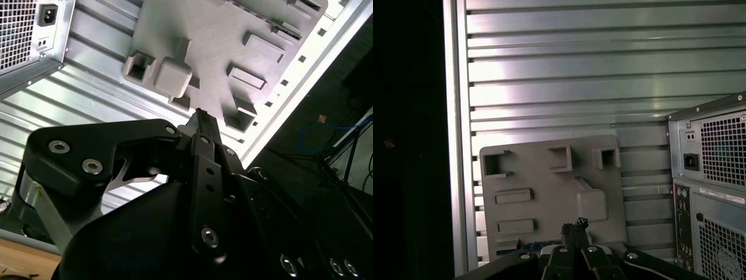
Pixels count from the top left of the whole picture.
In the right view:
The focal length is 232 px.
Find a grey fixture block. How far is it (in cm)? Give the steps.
Position in the image: (542, 175)
Edges: (483, 204), (622, 188)
Span in pixels = sqrt((622 - 483)^2 + (204 - 188)^2) = 140 px
True span: about 21.8 cm
Distance from the camera = focal length * true span / span in pixels = 232 * 21.8 / 140 = 36.1 cm
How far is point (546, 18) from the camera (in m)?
0.374
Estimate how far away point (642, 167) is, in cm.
37.2
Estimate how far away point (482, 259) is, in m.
0.363
